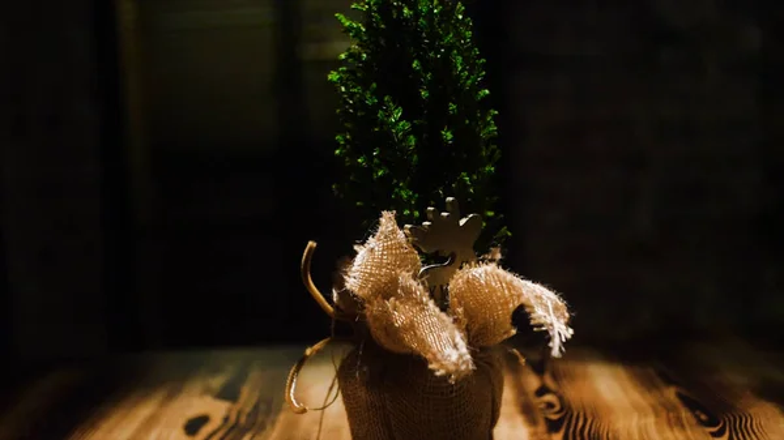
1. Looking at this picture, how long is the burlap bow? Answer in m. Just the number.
0.140
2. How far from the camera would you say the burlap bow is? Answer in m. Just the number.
0.650
